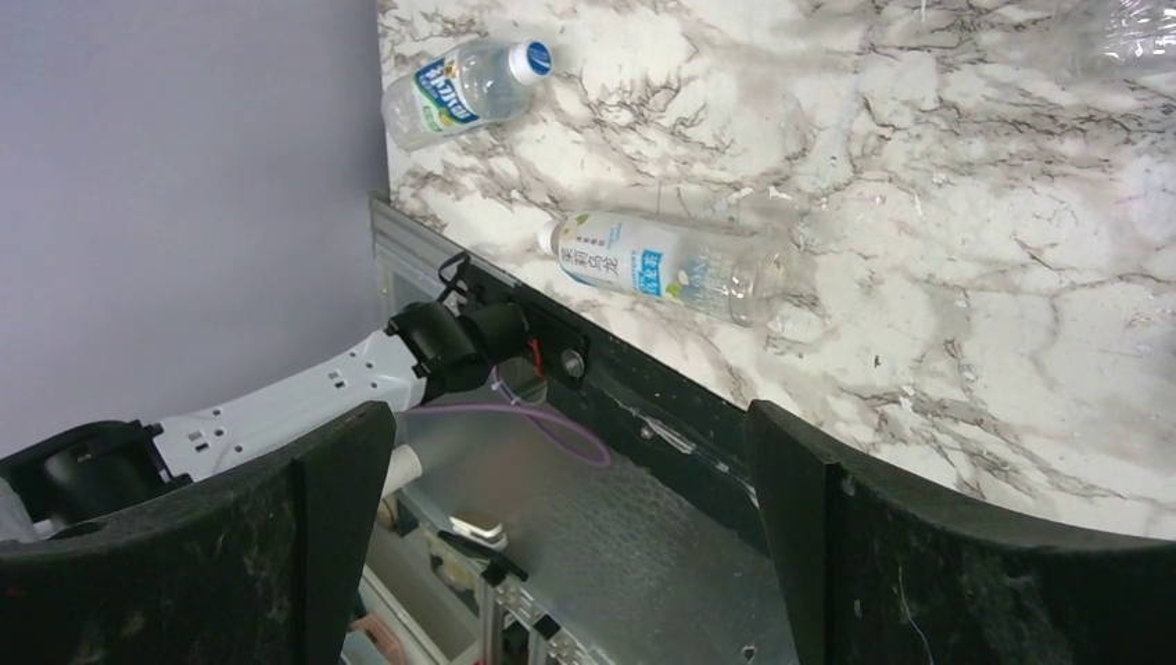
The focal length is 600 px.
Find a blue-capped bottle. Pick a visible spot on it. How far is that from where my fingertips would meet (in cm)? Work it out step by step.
Where the fingertips would meet: pixel (564, 410), depth ≈ 14.9 cm
Blue-capped bottle: pixel (468, 90), depth ≈ 48.2 cm
Forward = object depth − fingertip depth = 48.2 − 14.9 = 33.3 cm
Right of the fingertips ≈ -9.3 cm
Down from the fingertips ≈ -21.6 cm
Distance = √(forward² + right² + down²) = √(33.3² + (-9.3)² + (-21.6)²) = 40.8 cm
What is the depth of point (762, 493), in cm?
13.8
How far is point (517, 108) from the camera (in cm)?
51.3
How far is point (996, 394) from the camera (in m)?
0.35
